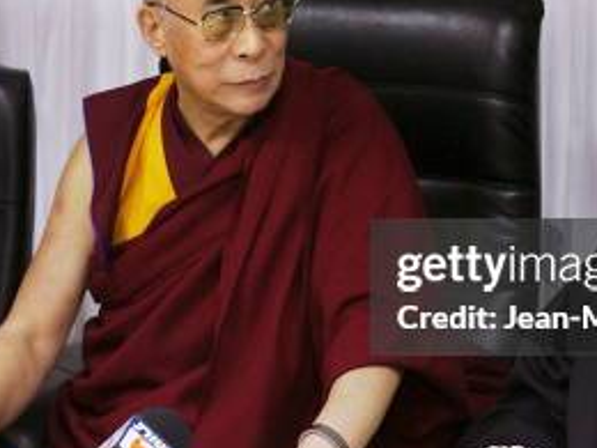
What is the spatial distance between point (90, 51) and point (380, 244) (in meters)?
1.84

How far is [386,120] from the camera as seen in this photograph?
256 centimetres

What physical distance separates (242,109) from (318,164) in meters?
0.15

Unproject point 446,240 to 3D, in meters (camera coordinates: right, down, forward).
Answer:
(0.24, 0.03, 2.72)

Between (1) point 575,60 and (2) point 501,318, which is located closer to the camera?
(2) point 501,318

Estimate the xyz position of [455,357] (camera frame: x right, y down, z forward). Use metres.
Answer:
(0.23, 0.19, 2.46)

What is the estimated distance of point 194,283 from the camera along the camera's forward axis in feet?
8.15

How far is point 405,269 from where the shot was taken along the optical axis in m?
2.53

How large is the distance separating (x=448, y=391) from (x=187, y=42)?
0.63 m

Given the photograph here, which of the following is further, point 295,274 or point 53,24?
point 53,24

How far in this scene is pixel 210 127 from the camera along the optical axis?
8.40ft

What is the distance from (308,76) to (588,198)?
1.54 m

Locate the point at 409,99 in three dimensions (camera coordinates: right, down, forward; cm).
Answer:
(18, -20, 270)

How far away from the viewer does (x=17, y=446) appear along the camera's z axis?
2.33 meters

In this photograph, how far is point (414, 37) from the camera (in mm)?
2673

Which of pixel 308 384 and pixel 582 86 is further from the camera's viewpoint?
pixel 582 86

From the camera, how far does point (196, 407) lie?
248 cm

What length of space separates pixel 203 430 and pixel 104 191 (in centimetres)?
38

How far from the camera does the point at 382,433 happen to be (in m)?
2.47

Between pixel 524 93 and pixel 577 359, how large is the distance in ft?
2.01

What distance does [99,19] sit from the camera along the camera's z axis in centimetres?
410
